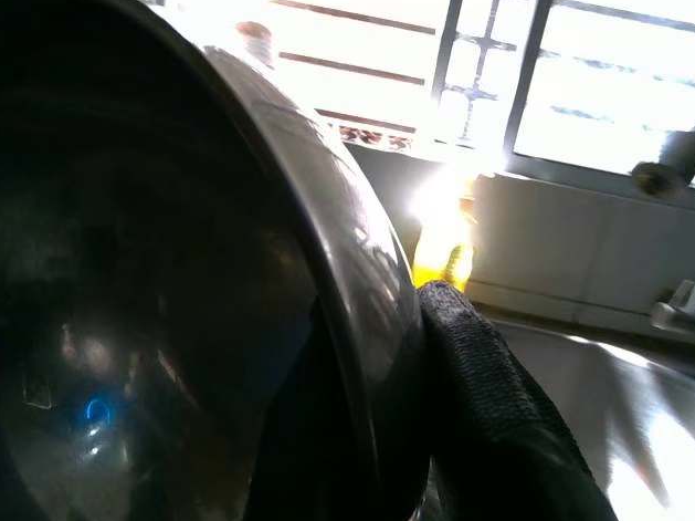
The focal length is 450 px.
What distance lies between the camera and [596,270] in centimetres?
62.7

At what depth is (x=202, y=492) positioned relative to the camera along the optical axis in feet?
0.452

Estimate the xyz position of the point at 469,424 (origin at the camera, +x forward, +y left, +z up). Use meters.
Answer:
(0.060, -0.016, -0.022)

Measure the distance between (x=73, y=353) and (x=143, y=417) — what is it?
0.032 meters

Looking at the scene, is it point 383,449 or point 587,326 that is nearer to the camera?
point 383,449

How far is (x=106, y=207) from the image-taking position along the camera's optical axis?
0.143 metres

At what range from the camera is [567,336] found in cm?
59.7

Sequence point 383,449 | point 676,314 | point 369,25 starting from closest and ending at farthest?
point 383,449
point 676,314
point 369,25

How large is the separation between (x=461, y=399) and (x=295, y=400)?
23 mm

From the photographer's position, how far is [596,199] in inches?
23.95

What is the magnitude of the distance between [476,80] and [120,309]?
0.659 m

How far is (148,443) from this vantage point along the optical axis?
0.481 feet

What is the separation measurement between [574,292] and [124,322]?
0.628m

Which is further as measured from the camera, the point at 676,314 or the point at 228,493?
the point at 676,314

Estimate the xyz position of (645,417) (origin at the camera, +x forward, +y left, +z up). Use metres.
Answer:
(0.560, -0.373, -0.196)

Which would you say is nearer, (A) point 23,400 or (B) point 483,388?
(B) point 483,388

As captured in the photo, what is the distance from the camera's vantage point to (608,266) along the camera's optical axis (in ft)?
2.049

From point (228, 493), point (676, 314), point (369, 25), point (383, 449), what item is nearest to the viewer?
point (383, 449)

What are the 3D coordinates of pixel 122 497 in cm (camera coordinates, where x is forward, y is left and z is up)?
(14.3, 7.1, -7.5)

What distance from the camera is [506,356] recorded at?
0.221ft

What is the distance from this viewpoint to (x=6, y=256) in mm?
142

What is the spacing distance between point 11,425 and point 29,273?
4.8cm

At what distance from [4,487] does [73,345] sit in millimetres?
44
